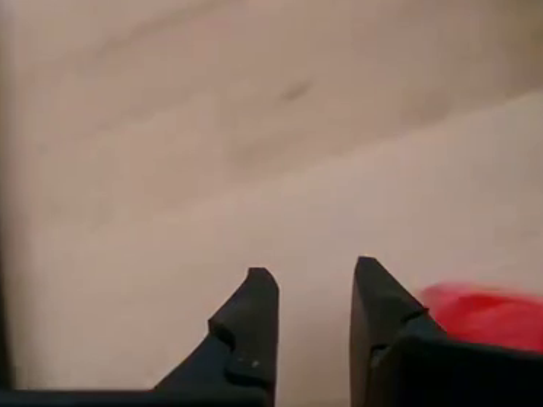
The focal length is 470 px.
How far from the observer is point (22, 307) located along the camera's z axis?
0.20 meters

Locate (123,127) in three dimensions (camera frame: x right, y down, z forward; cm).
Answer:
(-7.2, -3.7, 22.2)

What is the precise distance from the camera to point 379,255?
0.19m

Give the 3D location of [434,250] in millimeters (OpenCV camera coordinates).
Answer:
(62, 18, 189)

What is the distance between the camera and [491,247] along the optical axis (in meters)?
0.19

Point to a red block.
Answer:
(478, 317)

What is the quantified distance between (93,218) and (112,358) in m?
0.06

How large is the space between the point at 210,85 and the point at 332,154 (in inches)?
2.63

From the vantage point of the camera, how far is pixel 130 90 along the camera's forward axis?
227mm

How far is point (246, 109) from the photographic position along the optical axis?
21.5 cm

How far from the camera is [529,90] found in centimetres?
20.2

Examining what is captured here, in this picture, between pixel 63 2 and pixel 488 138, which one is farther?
pixel 63 2

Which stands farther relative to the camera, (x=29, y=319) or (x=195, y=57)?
(x=195, y=57)

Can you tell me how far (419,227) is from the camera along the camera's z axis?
0.630ft

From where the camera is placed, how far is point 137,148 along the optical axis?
21.7 cm

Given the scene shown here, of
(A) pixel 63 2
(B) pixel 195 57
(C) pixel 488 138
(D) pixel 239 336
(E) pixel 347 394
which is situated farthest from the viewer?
(A) pixel 63 2

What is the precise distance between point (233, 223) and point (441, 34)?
0.12 metres

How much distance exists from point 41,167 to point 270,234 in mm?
119
